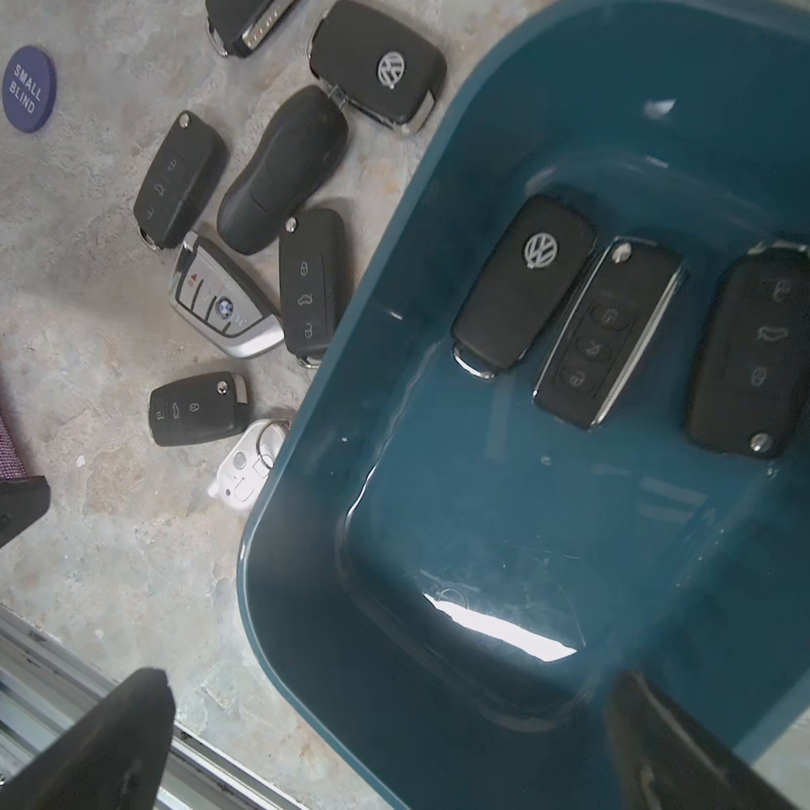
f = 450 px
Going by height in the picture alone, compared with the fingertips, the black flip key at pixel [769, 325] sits higher.
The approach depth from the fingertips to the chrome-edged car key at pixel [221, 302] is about 18.8 cm.
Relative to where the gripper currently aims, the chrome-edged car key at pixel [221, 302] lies 9.1 cm to the left and 3.4 cm up.
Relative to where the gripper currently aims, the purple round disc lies 24.0 cm to the left and 15.1 cm up.
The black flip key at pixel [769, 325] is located 16.6 cm from the end effector's fingertips.
